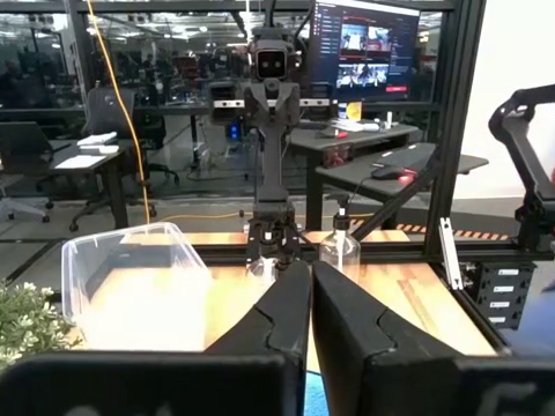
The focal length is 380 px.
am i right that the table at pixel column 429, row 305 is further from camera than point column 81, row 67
No.
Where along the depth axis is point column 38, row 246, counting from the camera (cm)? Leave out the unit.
279.1
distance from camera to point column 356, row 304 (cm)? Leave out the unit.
7.6
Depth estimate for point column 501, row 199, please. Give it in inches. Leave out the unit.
140.9
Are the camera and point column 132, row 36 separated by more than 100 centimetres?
Yes.
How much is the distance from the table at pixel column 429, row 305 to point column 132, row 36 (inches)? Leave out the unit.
142.4
